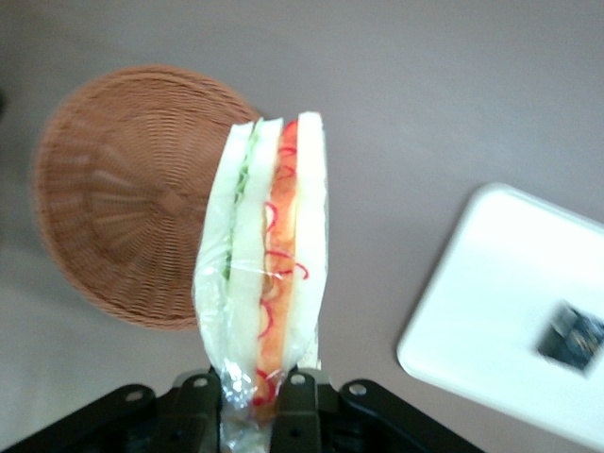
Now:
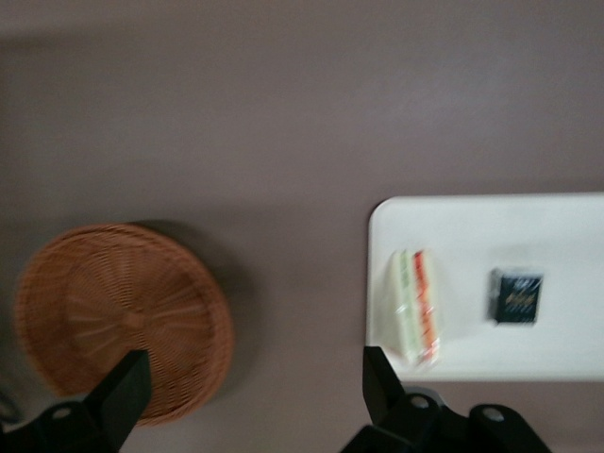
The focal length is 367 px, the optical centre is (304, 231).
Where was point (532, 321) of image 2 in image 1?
[581, 368]
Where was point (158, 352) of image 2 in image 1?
[180, 249]
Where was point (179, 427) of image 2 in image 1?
[162, 342]
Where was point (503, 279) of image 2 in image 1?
[575, 314]
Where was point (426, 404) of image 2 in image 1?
on the gripper
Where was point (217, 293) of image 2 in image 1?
hidden
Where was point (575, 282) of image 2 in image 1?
out of view
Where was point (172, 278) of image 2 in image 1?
hidden
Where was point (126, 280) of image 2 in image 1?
[184, 155]
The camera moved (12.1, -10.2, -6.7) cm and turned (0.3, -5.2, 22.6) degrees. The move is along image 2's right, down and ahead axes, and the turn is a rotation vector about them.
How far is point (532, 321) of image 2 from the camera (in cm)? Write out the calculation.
In image 1: (581, 368)
Lens distortion: small
Without the rotation = (581, 368) rotated by (-0.3, 5.2, -22.6) degrees = (673, 248)
Shift in x = 673 − 532 = 141 px
Pixels from centre = 673 − 304 = 369 px
Depth = (focal length × move right − pixels from centre × move ahead) / shift = (367 × 12.1 − 369 × (-6.7)) / 141 = (4440.7 − (-2472.3)) / 141 = 6913 / 141 = 49.0 cm
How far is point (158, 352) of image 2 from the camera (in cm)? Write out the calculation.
In image 1: (180, 249)
Lens distortion: small
Without the rotation = (180, 249) rotated by (-0.3, 5.2, -22.6) degrees = (231, 289)
Shift in x = 231 − 158 = 73 px
Pixels from centre = 231 − 304 = -73 px
Depth = (focal length × move right − pixels from centre × move ahead) / shift = (367 × 12.1 − (-73) × (-6.7)) / 73 = (4440.7 − 489.1) / 73 = 3951.6 / 73 = 54.1 cm
